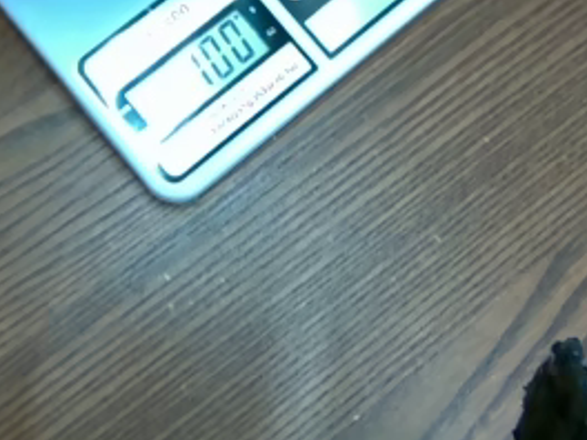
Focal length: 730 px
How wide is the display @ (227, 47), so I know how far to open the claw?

Approximately 0.021 m.

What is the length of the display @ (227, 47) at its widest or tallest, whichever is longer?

Approximately 0.052 m.

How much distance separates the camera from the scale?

Approximately 0.261 m.

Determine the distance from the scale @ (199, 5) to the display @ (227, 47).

Approximately 0.019 m.

